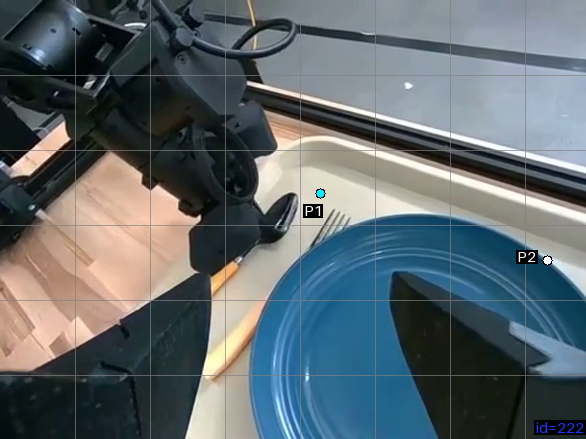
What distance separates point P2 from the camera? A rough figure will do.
304 mm
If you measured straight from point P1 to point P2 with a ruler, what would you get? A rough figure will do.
221 mm
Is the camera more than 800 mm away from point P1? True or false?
false
